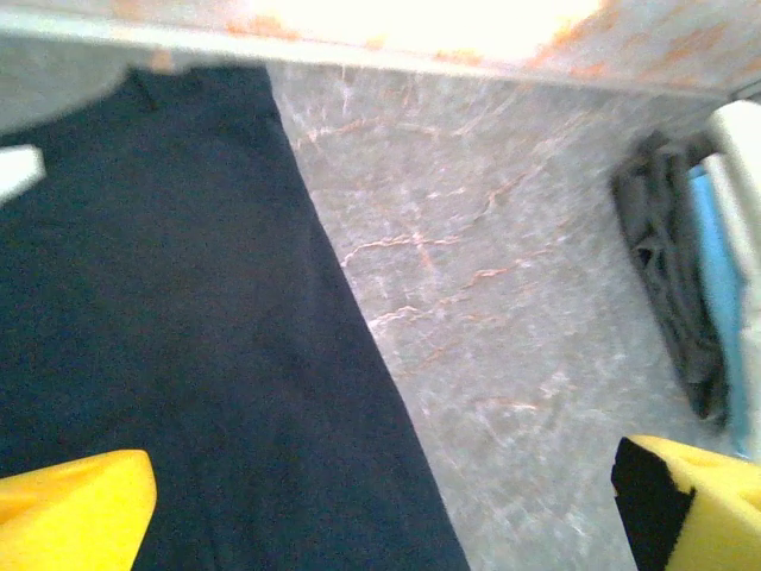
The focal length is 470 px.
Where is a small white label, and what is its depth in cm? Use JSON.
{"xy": [21, 167], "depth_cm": 18.5}
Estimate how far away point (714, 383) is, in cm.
35.8
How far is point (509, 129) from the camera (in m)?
0.322
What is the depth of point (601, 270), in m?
0.342
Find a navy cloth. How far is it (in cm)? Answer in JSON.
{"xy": [183, 324], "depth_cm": 20.4}
